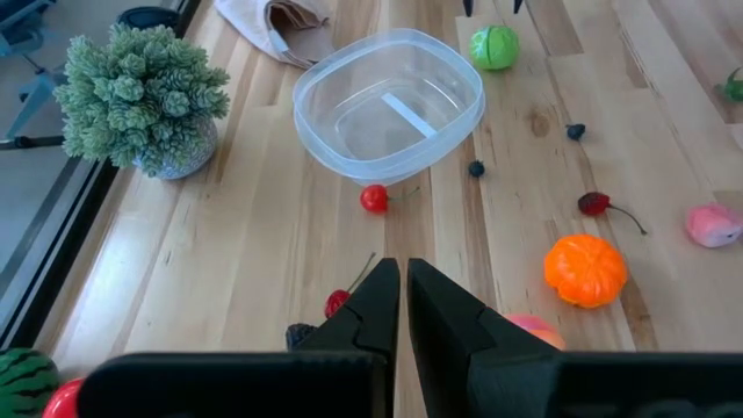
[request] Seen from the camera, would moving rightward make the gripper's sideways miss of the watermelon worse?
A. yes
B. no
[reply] A
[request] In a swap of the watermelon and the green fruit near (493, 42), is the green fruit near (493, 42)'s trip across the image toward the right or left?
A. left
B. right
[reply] A
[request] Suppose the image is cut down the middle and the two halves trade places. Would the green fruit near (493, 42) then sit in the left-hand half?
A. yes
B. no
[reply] A
